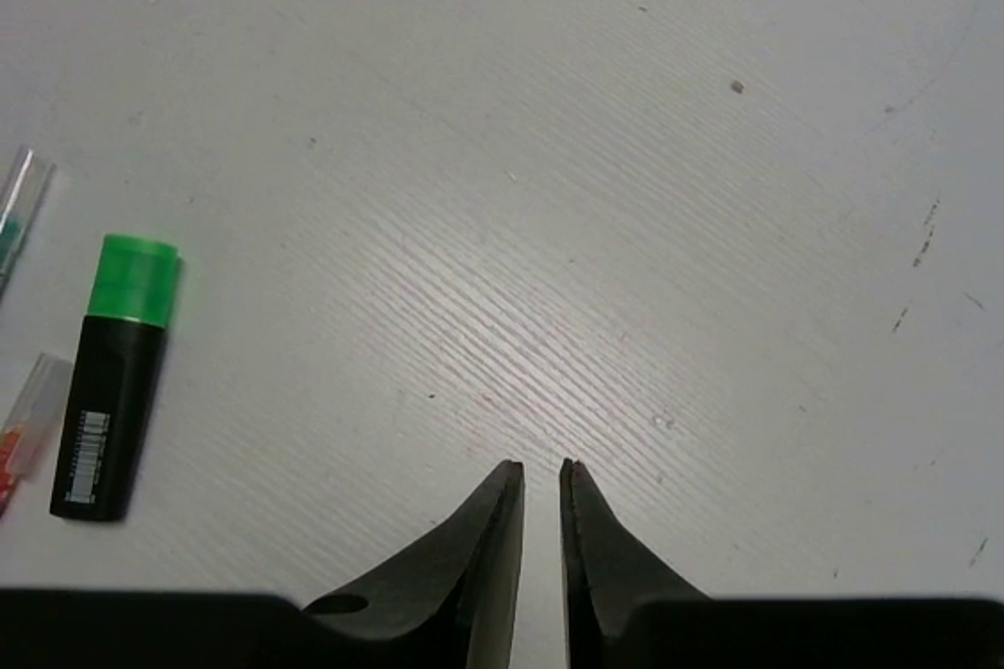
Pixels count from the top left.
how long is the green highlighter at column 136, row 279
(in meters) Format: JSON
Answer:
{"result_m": 0.104}
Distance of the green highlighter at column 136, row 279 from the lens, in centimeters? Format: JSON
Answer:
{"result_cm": 25.6}
